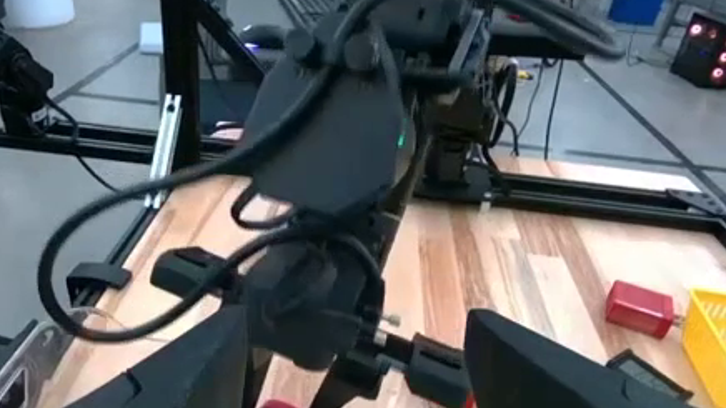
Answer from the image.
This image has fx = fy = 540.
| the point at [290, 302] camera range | 23.0 cm. |
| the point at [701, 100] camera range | 443.1 cm. |
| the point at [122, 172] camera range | 76.0 cm. |
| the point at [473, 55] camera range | 26.9 cm. |
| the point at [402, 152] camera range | 21.3 cm. |
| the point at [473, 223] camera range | 72.4 cm. |
